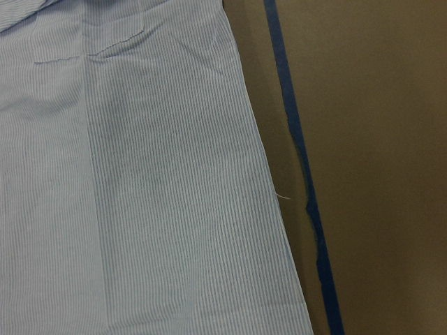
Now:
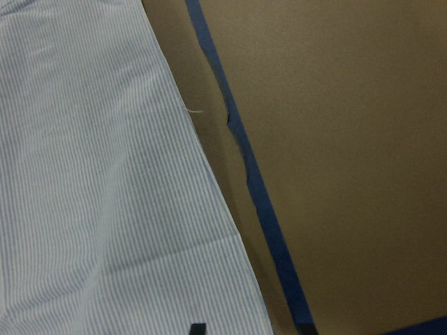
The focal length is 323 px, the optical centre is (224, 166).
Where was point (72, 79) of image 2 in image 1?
[171, 135]
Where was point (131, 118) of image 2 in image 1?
[226, 188]
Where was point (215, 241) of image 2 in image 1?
[286, 305]
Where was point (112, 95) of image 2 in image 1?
[208, 160]
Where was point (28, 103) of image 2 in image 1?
[128, 147]
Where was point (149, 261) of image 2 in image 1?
[232, 311]
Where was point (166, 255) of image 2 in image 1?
[246, 309]
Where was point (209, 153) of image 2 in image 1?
[288, 231]
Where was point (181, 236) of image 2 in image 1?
[258, 296]
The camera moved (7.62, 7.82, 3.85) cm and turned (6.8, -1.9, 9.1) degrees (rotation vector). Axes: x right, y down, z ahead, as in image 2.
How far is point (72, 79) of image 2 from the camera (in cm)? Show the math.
In image 1: (171, 135)
Lens distortion: small
Corrected for the turn = (171, 135) rotated by (-6.8, 1.9, -9.1) degrees = (181, 181)
Parallax in x = 181 - 72 = 109 px
Pixels from centre = 181 - 224 = -43 px
Depth = (focal length * move right - pixels from centre * move ahead) / parallax = (323 * 7.62 - (-43) * 3.85) / 109 = (2461.26 - (-165.55)) / 109 = 2626.81 / 109 = 24.1 cm
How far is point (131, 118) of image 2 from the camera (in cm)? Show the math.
In image 1: (226, 188)
Lens distortion: small
Corrected for the turn = (226, 188) rotated by (-6.8, 1.9, -9.1) degrees = (243, 225)
Parallax in x = 243 - 131 = 112 px
Pixels from centre = 243 - 224 = 19 px
Depth = (focal length * move right - pixels from centre * move ahead) / parallax = (323 * 7.62 - 19 * 3.85) / 112 = (2461.26 - 73.15) / 112 = 2388.11 / 112 = 21.3 cm
